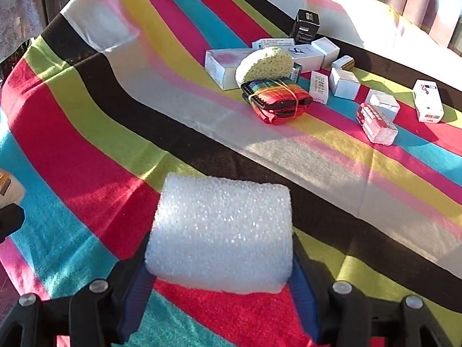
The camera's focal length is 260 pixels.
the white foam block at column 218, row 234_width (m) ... 0.06
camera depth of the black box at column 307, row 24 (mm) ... 379
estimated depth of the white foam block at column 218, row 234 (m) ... 0.10
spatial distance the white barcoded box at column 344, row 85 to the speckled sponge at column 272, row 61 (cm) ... 14
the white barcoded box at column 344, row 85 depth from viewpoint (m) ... 0.35
